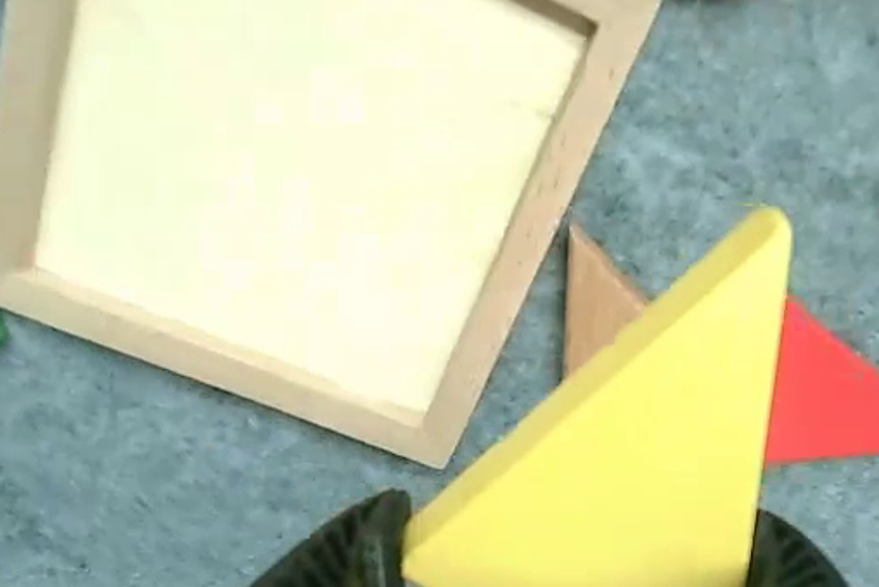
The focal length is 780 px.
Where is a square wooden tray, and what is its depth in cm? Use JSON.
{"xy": [518, 293], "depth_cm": 18.1}
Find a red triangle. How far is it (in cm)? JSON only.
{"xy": [838, 407], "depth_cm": 19.2}
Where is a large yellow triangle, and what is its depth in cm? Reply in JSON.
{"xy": [632, 528], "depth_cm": 10.6}
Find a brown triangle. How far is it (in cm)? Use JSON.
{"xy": [596, 293], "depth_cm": 18.0}
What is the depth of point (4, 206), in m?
0.18
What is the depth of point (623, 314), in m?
0.18
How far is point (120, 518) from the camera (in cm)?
22.0
